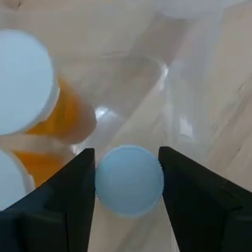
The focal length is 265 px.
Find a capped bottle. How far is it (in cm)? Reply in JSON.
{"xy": [130, 179], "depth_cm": 9.8}
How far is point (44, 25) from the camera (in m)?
0.188
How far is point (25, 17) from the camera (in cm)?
19.0
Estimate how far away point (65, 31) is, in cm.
18.6
